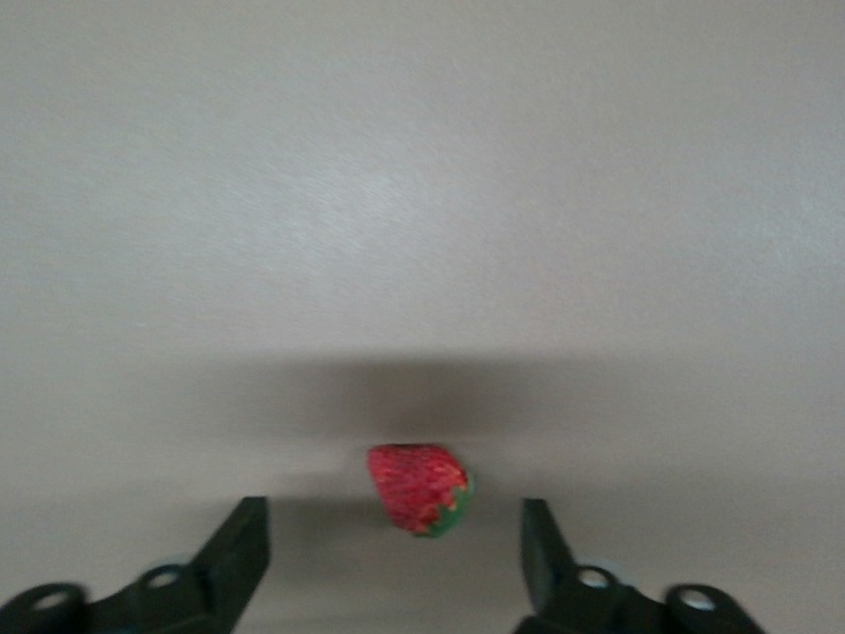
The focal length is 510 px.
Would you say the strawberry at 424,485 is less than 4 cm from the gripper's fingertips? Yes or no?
yes
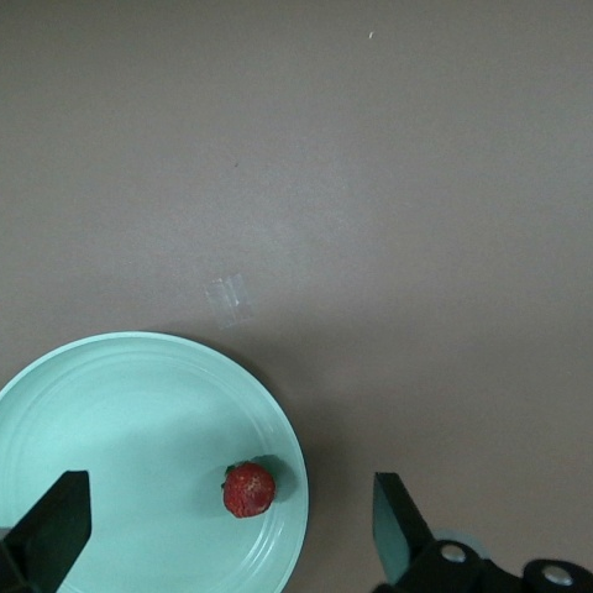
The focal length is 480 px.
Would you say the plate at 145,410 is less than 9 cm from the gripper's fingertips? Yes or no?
no
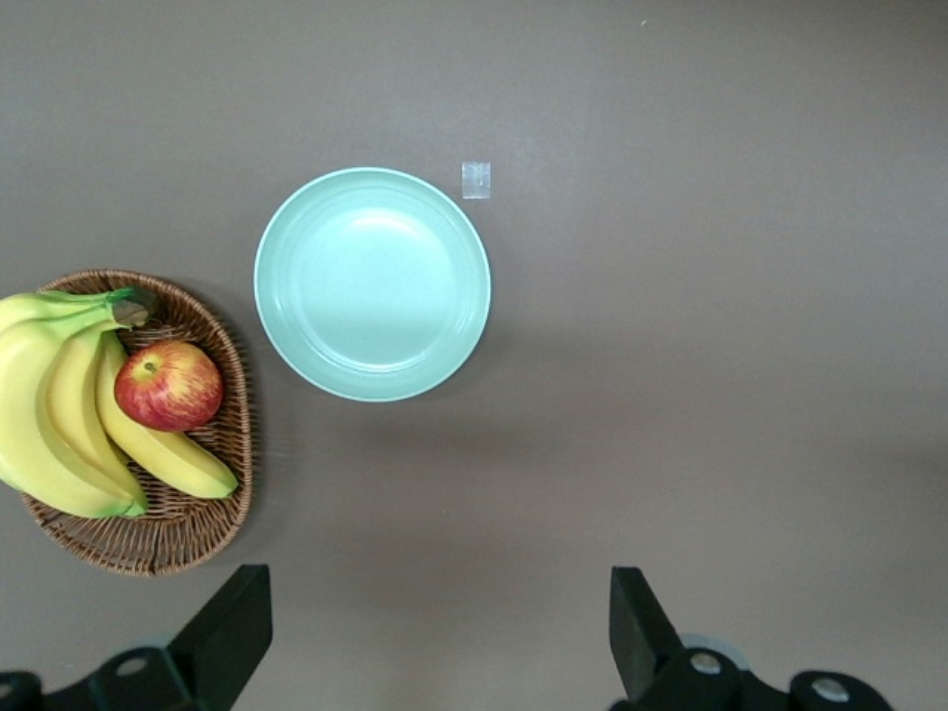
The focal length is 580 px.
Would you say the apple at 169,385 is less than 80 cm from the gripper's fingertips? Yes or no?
yes
